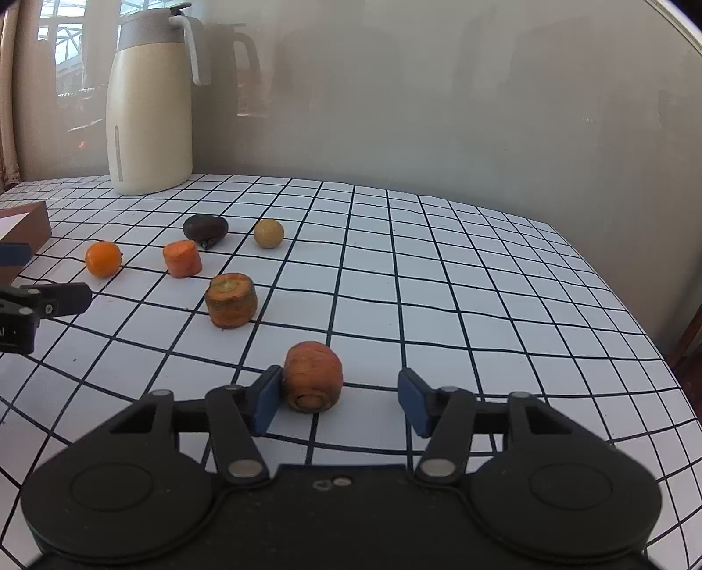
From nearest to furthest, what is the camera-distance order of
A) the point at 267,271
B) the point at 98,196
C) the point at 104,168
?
1. the point at 267,271
2. the point at 98,196
3. the point at 104,168

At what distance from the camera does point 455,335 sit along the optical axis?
219 millimetres

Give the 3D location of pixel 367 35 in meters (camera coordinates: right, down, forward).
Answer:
(0.034, -0.375, 0.355)

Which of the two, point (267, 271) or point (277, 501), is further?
point (267, 271)

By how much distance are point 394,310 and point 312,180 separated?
33.2 cm

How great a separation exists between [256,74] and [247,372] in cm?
44.7

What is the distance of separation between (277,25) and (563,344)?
533 mm

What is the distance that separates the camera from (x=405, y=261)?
0.969 feet

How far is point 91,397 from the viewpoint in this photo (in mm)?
138

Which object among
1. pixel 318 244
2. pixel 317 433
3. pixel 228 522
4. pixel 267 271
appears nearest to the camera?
pixel 228 522

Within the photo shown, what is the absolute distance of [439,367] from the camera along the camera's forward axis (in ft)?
0.63

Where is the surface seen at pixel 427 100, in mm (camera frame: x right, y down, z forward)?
(123, -289, 404)

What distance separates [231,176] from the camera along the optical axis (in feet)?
1.50

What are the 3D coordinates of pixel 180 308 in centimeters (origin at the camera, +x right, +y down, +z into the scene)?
(-11.4, 0.7, 21.0)

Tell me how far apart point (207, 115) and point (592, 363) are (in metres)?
0.59

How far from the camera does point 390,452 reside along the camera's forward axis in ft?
0.47

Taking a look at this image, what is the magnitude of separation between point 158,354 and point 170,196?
0.29m

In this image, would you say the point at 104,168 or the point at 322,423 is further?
the point at 104,168

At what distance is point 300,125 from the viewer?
1.455 ft

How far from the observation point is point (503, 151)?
431 mm

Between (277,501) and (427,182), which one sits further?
(427,182)

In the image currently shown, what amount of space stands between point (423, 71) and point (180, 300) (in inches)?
17.08

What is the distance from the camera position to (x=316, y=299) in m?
0.23
